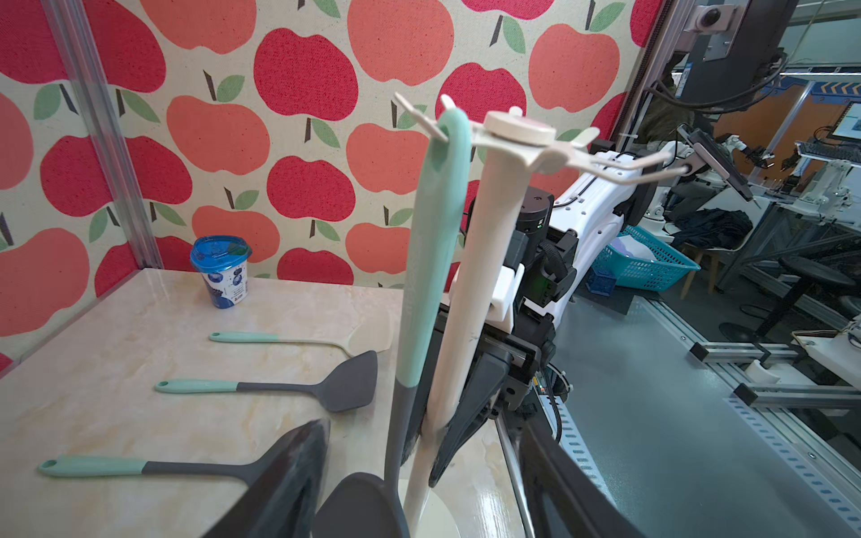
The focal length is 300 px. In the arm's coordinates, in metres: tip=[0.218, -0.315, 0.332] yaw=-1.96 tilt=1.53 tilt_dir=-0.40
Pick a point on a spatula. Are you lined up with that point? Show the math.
Spatula: pixel (345, 391)
Where the gripper would land if lowered straight down: below the image
Gap right in the image ≈ -0.085 m
Gap up in the image ≈ 0.245 m
Image right, in the arm's axes = (cos(yaw), sin(yaw)) = (cos(-1.96), sin(-1.96)) = (-0.379, -0.925)
Image up, in the arm's axes = (-sin(yaw), cos(yaw)) = (0.925, -0.379)
Move = gap right · image right + gap up · image up = -0.085 · (-0.379, -0.925) + 0.245 · (0.925, -0.379) = (0.259, -0.014) m
Goal = tip + move = (0.218, -0.315) + (0.259, -0.014) = (0.477, -0.329) m
Distance to move = √(0.259² + (-0.014)²) = 0.259 m
Lined up (within 0.02 m)? 0.259 ≥ 0.02, so no
